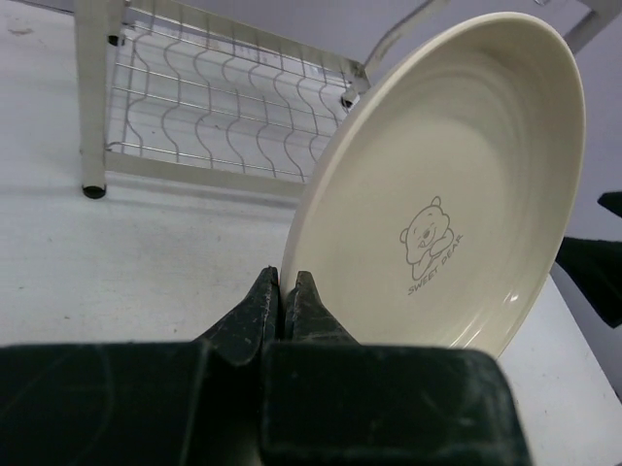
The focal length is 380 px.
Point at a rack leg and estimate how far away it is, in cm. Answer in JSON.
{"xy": [89, 18], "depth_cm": 25.6}
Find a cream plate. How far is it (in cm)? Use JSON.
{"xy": [431, 220], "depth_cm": 18.6}
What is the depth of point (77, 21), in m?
0.26
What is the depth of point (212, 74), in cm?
58.2
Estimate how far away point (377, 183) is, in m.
0.16
